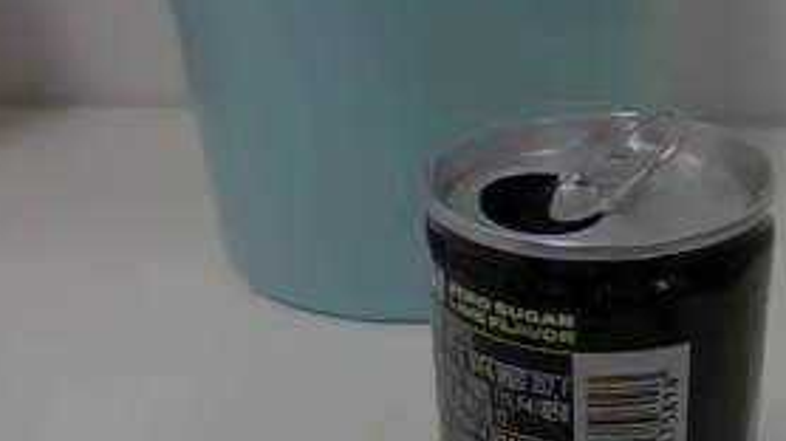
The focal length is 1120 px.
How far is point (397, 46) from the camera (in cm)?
29.1
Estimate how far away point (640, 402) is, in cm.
15.7
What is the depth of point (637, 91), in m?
0.345
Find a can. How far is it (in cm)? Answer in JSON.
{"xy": [600, 334], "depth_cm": 15.1}
